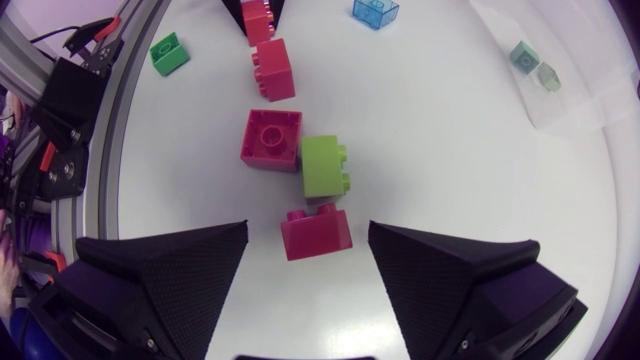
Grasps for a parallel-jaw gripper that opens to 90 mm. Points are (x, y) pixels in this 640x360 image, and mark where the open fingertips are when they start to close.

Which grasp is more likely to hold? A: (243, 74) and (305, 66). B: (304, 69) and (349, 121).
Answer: A

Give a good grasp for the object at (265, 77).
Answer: [[244, 86], [305, 71]]

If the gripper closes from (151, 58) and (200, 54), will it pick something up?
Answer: Yes

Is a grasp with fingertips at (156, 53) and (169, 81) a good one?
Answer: Yes

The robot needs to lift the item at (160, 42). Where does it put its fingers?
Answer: [[150, 74], [194, 42]]

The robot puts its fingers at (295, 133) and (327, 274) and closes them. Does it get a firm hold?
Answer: Yes

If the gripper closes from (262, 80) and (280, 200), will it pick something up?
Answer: No

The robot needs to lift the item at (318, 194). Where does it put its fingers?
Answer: [[272, 202], [363, 203]]

